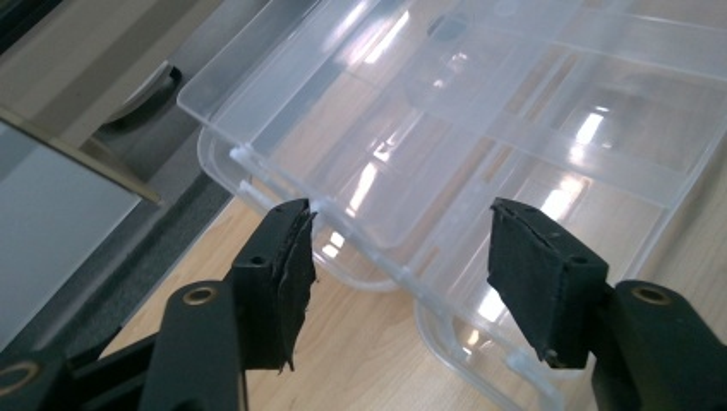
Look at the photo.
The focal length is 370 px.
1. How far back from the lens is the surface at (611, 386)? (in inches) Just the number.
2.5
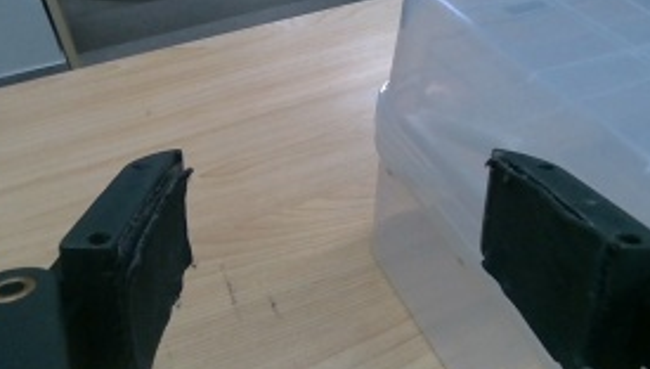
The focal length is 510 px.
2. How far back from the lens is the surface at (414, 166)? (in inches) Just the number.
9.5
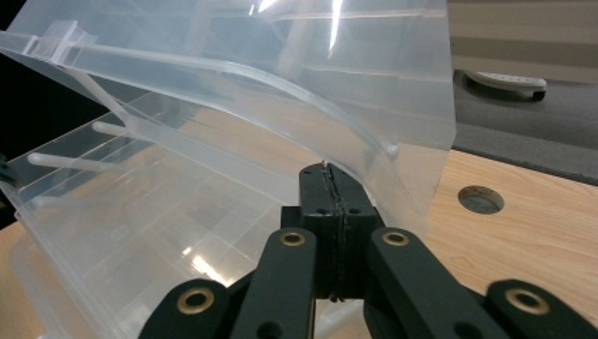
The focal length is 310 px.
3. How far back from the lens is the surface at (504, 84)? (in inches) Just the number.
63.1
